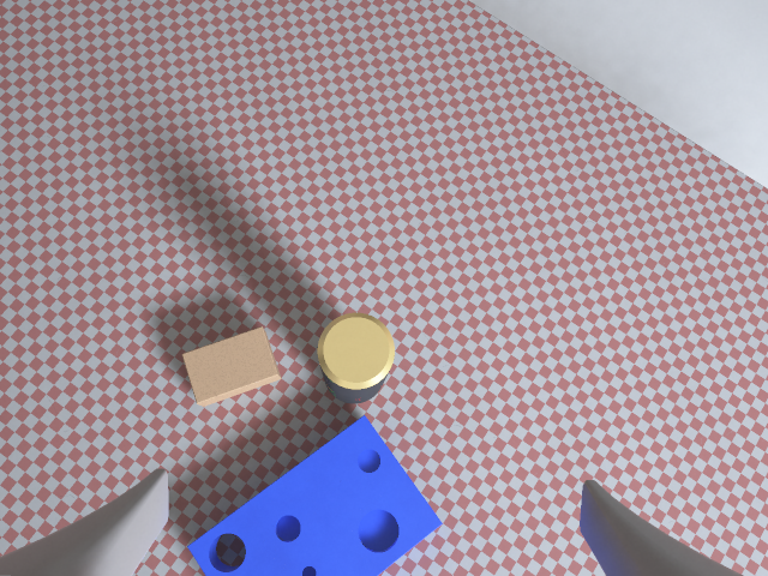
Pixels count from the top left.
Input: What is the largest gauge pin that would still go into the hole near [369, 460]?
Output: 0.018 m
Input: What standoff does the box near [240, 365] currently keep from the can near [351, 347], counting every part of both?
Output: 0.036 m
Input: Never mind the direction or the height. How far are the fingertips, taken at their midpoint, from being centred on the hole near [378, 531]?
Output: 0.050 m
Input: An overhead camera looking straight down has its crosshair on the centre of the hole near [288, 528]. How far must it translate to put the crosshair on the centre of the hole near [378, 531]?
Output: 0.071 m
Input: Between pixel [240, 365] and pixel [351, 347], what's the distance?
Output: 0.137 m
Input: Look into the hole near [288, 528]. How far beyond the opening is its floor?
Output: 0.010 m
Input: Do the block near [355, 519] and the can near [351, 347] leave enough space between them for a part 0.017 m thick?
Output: nope
